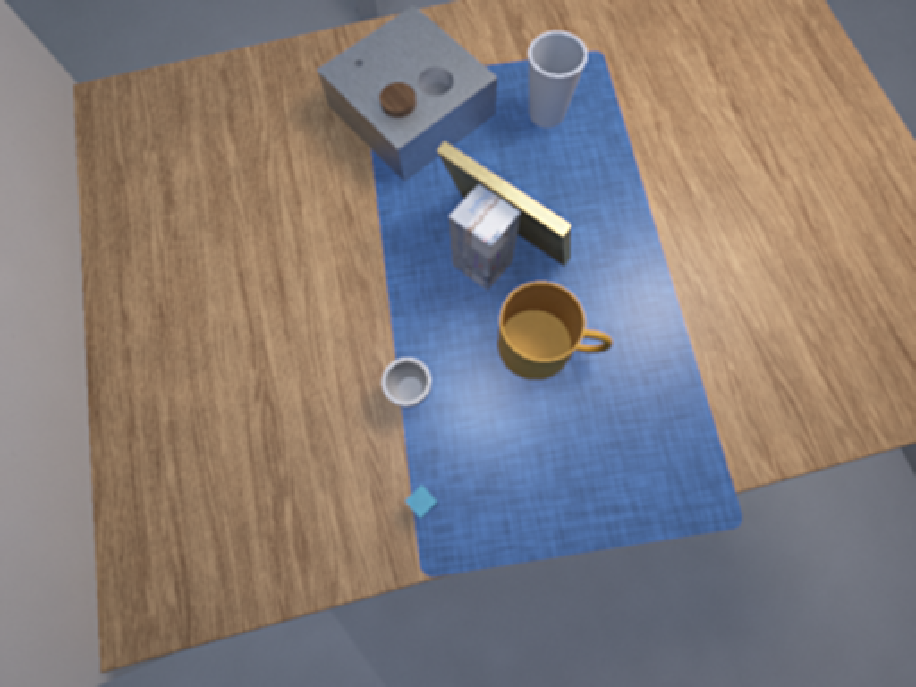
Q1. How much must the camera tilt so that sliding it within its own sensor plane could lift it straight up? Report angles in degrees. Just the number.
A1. 71

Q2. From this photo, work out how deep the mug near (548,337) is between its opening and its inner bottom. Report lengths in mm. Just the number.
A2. 78

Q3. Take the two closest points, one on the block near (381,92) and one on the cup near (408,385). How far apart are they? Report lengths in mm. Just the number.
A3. 270

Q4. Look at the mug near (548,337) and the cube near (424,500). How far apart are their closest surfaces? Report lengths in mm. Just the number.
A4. 172

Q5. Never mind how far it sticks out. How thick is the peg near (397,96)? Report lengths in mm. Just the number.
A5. 47

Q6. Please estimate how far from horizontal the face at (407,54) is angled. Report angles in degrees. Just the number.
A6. 0

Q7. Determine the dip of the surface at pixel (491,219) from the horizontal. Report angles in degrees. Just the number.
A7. 0

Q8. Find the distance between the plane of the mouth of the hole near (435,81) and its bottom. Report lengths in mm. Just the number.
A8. 28

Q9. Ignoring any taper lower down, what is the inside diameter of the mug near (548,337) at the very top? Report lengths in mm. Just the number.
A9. 90

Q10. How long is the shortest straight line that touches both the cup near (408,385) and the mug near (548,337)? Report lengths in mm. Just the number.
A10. 89

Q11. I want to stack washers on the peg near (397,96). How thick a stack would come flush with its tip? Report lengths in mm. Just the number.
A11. 12

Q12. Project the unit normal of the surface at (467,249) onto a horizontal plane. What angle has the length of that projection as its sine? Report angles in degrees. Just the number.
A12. 90

